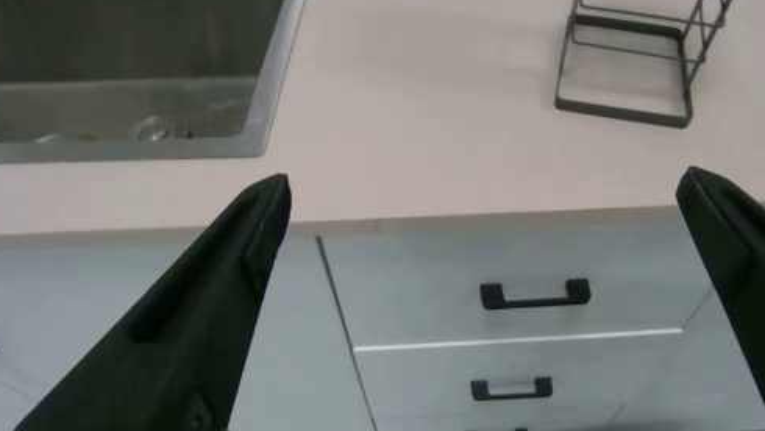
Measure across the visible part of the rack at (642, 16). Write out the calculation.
True span ~ 14.8 cm
Opposite edges: (574, 2), (715, 31)
Apparent span = sqrt((715 - 574)**2 + (31 - 2)**2) = 144 px
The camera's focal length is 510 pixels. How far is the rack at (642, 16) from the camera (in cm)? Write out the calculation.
Depth = focal length * true span / apparent span = 510 * 14.8 / 144 = 52.4 cm
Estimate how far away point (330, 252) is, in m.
0.38
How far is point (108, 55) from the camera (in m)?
0.68
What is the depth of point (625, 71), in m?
0.47
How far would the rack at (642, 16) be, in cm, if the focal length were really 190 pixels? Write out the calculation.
Depth = focal length * true span / apparent span = 190 * 14.8 / 144 = 19.5 cm
